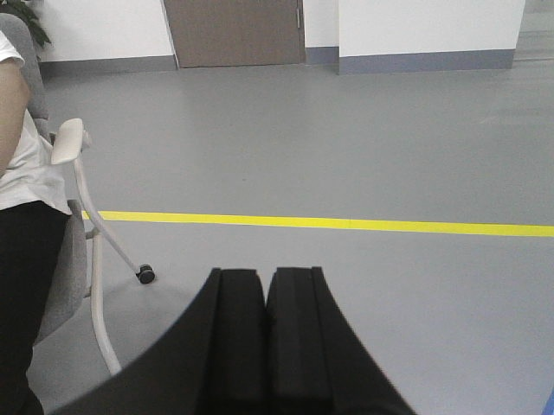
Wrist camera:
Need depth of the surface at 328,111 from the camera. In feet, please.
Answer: roughly 7.3 feet
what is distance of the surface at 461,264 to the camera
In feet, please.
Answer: roughly 4.1 feet
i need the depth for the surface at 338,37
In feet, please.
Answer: roughly 8.3 feet
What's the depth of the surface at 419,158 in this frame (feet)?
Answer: roughly 5.8 feet
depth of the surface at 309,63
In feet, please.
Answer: roughly 9.4 feet
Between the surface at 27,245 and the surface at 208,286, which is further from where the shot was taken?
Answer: the surface at 27,245
